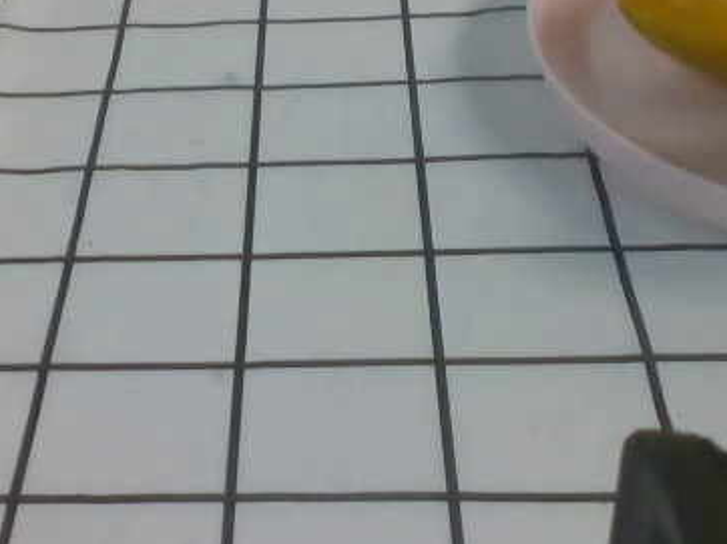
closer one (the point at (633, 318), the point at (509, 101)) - the point at (633, 318)
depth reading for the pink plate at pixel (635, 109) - 363 millimetres
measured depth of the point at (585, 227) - 329 millimetres
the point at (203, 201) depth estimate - 341 millimetres
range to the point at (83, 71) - 390 millimetres
